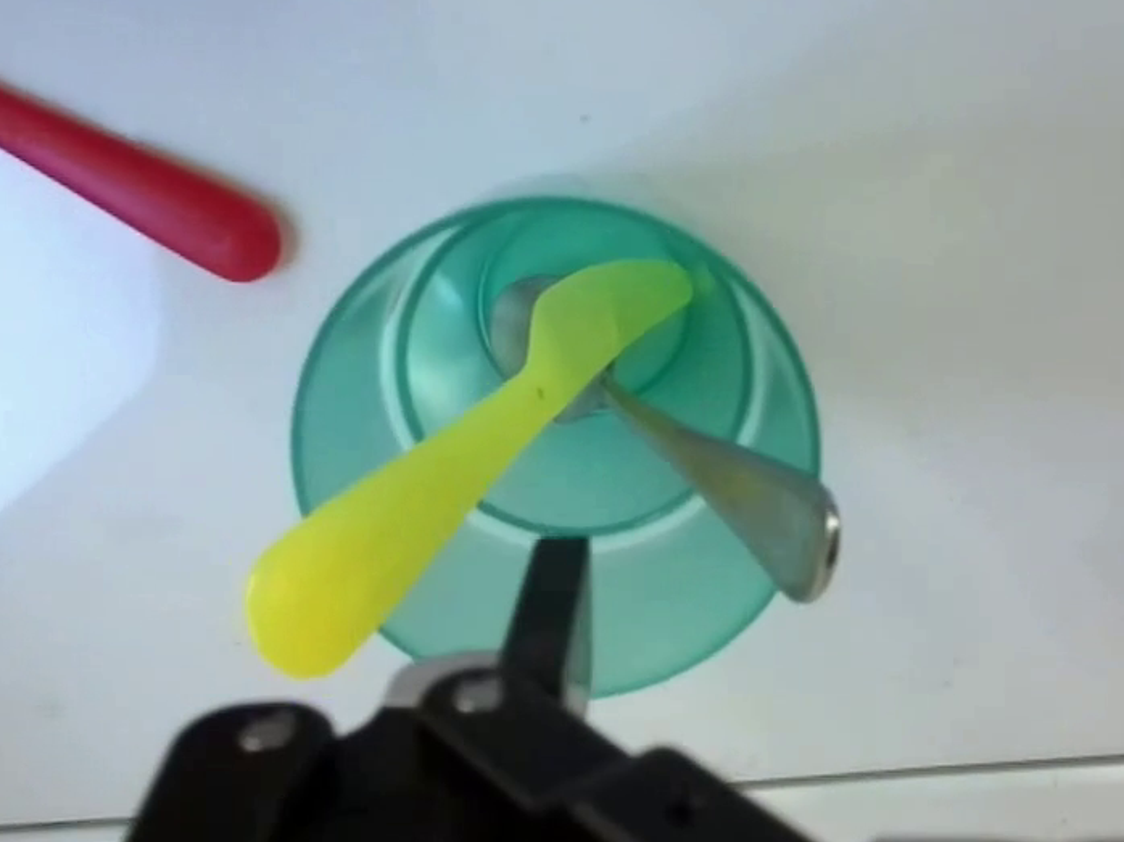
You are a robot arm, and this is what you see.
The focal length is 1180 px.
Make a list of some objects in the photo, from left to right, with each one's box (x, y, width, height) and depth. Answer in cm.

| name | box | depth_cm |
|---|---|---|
| yellow spoon | [246, 261, 446, 417] | 18.3 |
| metal spoon | [490, 277, 351, 325] | 19.1 |

